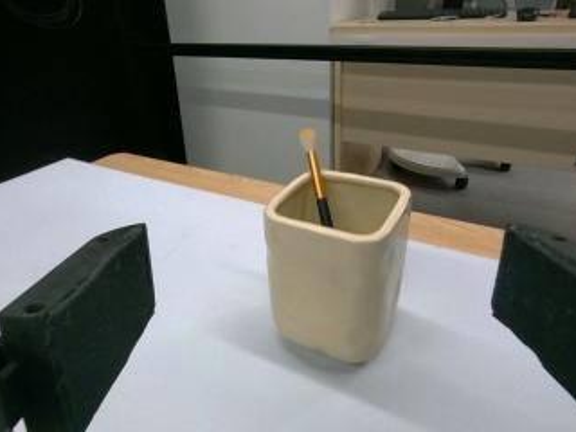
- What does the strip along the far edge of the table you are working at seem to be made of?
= It seems to be made of light-coloured wood.
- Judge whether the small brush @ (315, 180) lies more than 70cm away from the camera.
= No.
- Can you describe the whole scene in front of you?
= A cream, squarish cup with a small brush standing in it sits on a white surface with a wooden edge behind it. My two dark gripper fingers are visible at the left and right. In the background there is a desk with some dark items on top and the wheeled base of a chair on the floor.
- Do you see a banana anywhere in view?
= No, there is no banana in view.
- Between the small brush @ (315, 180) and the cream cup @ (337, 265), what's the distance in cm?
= 7.8
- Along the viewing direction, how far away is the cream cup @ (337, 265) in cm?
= 22.4
